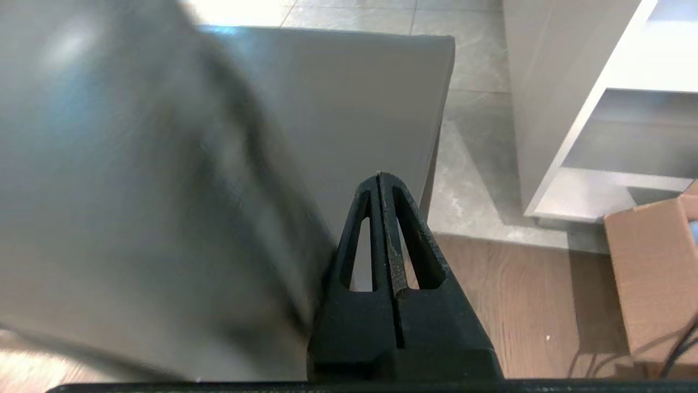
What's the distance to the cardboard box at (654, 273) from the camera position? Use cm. 62 cm
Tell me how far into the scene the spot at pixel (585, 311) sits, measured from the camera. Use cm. 75 cm
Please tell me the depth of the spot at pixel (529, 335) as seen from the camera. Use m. 0.73 m
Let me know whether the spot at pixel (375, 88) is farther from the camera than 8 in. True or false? true
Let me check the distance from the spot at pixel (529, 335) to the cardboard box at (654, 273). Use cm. 25 cm
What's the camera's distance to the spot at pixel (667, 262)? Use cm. 62 cm
